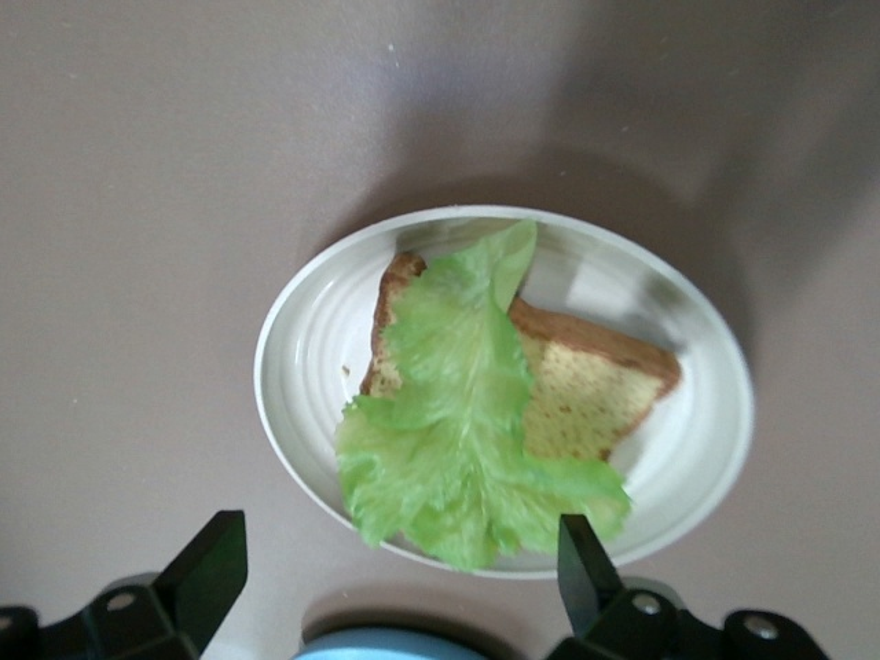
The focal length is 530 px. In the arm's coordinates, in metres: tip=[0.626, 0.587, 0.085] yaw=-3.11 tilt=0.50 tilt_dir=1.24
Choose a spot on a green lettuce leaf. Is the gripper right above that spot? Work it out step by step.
Green lettuce leaf: pixel (435, 466)
Spot straight below the gripper: (440, 410)
Error right in the image ≈ -0.002 m
Error up in the image ≈ -0.028 m
Image right, in the arm's axes = (cos(yaw), sin(yaw)) = (cos(-3.11), sin(-3.11)) = (-1.000, -0.032)
Image up, in the arm's axes = (-sin(yaw), cos(yaw)) = (0.032, -1.000)
Move = error right · image right + error up · image up = -0.002 · (-1.000, -0.032) + (-0.028) · (0.032, -1.000) = (0.001, 0.028) m
Goal = tip + move = (0.626, 0.587) + (0.001, 0.028) = (0.627, 0.615) m
Length of the move = √(0.001² + 0.028²) = 0.028 m
Lined up (within 0.02 m)? 0.028 ≥ 0.02, so no
